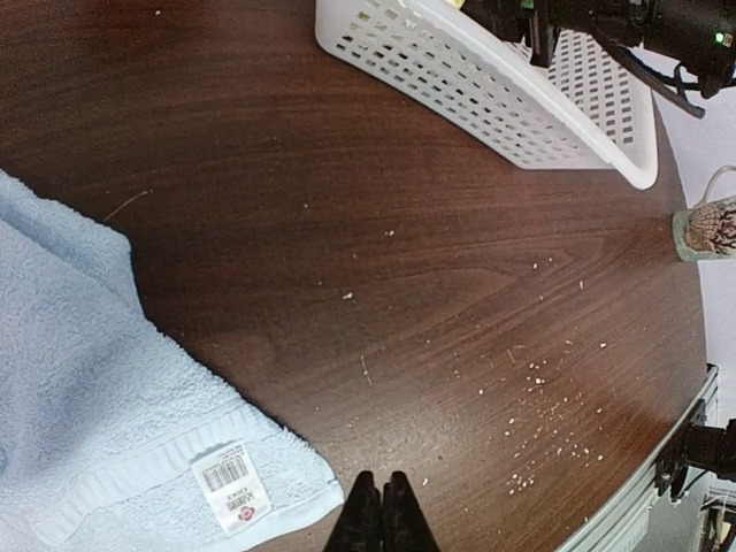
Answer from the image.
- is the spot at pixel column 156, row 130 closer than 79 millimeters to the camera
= No.
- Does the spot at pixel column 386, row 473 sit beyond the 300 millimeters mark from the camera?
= No.
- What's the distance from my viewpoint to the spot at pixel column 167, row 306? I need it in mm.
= 174
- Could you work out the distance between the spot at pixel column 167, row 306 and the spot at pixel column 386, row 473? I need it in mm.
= 159
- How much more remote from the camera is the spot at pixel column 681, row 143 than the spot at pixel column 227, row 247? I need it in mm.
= 286
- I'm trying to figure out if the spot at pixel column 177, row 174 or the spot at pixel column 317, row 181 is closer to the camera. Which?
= spot at pixel column 177, row 174
